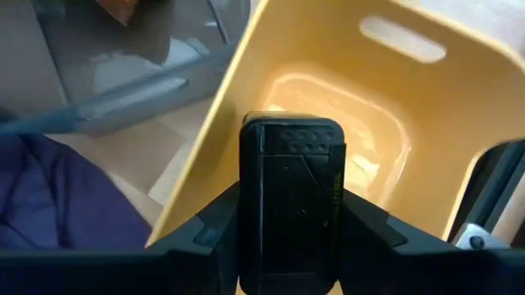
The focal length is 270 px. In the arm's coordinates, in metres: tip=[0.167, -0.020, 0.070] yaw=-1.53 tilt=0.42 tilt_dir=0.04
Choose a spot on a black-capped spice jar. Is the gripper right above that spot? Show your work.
Black-capped spice jar: pixel (292, 180)
Where the gripper would land: (288, 192)
Gap right in the picture: about -0.001 m
Gap up in the picture: about 0.007 m
Picture right, in the arm's axes = (cos(yaw), sin(yaw)) = (cos(-1.53), sin(-1.53)) = (0.041, -0.999)
Picture up, in the arm's axes = (-sin(yaw), cos(yaw)) = (0.999, 0.041)
Move = gap right * picture right + gap up * picture up = -0.001 * (0.041, -0.999) + 0.007 * (0.999, 0.041) = (0.007, 0.001) m
Goal = tip + move = (0.167, -0.020) + (0.007, 0.001) = (0.174, -0.019) m
Length of the move = sqrt(0.007^2 + 0.001^2) = 0.007 m
Lined up (within 0.02 m)? 0.007 < 0.02, so yes
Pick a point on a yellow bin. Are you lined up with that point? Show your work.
Yellow bin: pixel (329, 106)
Where the gripper would land: (288, 192)
Gap right in the picture: about 0.039 m
Gap up in the picture: about 0.053 m
Picture right, in the arm's axes = (cos(yaw), sin(yaw)) = (cos(-1.53), sin(-1.53)) = (0.041, -0.999)
Picture up, in the arm's axes = (-sin(yaw), cos(yaw)) = (0.999, 0.041)
Move = gap right * picture right + gap up * picture up = 0.039 * (0.041, -0.999) + 0.053 * (0.999, 0.041) = (0.055, -0.037) m
Goal = tip + move = (0.167, -0.020) + (0.055, -0.037) = (0.222, -0.057) m
Length of the move = sqrt(0.055^2 + (-0.037)^2) = 0.066 m
Lined up (within 0.02 m)? 0.066 >= 0.02, so no
